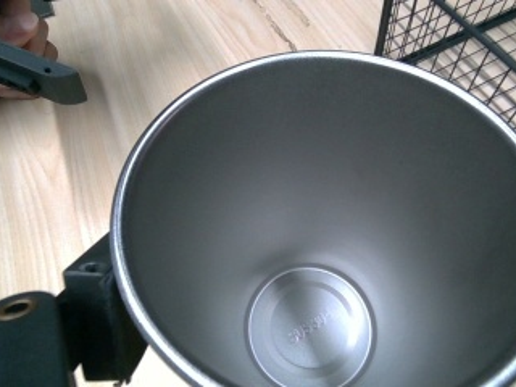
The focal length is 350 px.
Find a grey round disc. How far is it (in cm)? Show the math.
Location: (308, 315)
Edge pixels: (249, 326), (371, 326)
Size in pixels = 371 - 249 = 122 px
Actual size ≈ 4.1 cm
Distance from the camera = focal length × actual size / size in pixels = 350 × 4.1 / 122 = 11.8 cm
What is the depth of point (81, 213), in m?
0.222
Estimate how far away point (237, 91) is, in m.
0.087
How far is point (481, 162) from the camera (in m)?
0.079
